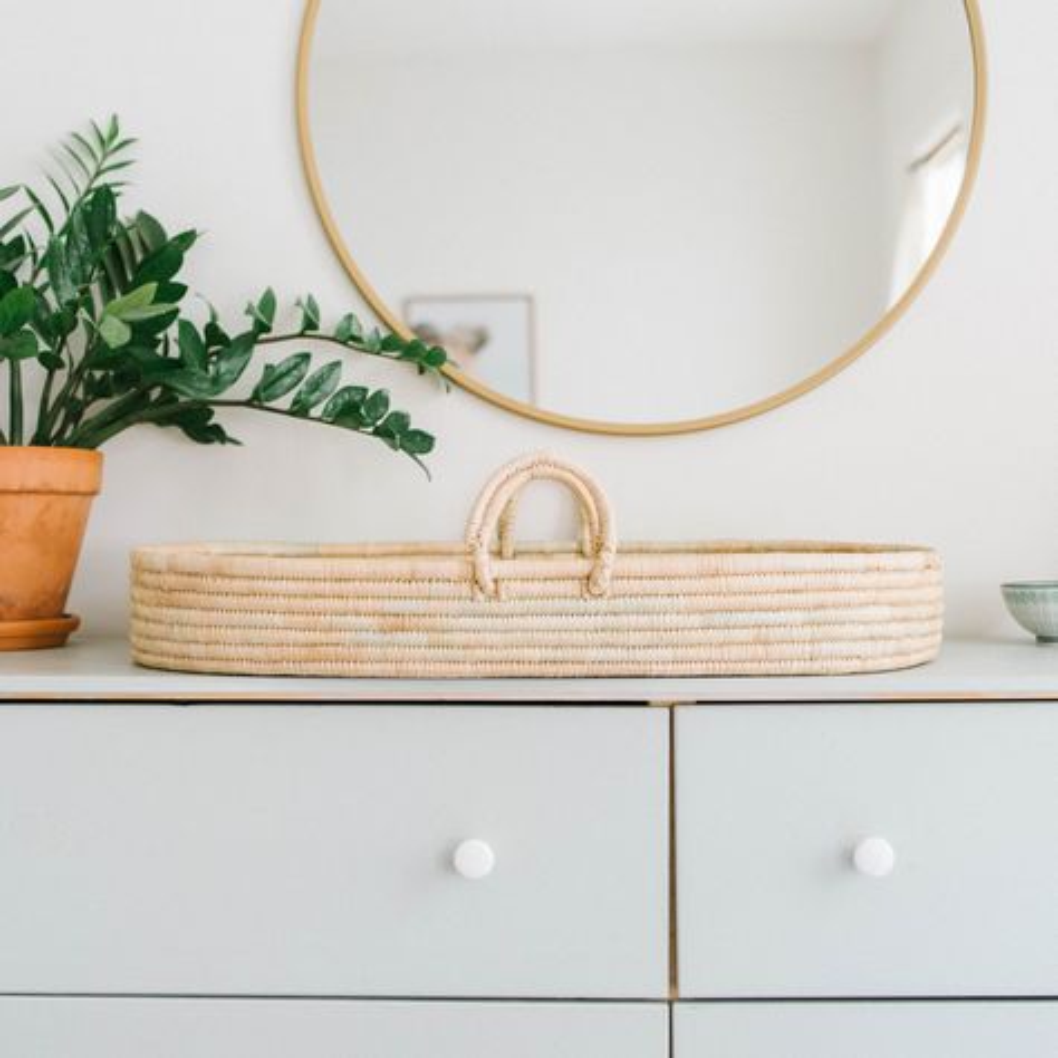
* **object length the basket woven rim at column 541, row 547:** 3 feet
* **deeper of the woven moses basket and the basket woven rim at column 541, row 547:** the basket woven rim
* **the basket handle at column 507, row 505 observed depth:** 6 feet
